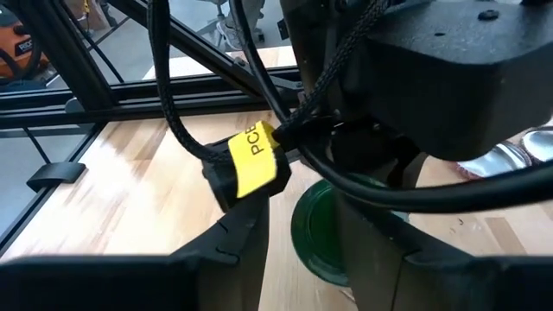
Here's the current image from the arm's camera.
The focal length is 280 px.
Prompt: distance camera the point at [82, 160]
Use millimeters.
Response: 331 millimeters

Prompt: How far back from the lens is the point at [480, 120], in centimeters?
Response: 7.8 centimeters

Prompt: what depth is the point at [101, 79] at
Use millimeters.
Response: 355 millimeters

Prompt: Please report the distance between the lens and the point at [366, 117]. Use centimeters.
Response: 12.7 centimeters

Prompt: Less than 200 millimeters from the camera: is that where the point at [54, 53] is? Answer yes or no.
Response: no

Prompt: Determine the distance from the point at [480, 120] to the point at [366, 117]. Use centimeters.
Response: 5.3 centimeters

